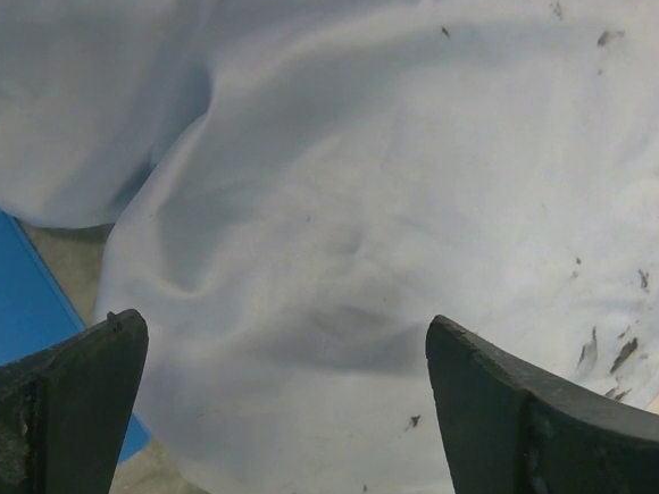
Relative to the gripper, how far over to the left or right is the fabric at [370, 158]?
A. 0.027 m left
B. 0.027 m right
B
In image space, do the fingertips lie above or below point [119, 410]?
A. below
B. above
B
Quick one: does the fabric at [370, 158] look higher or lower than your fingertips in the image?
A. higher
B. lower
A
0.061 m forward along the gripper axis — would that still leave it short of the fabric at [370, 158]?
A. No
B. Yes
A
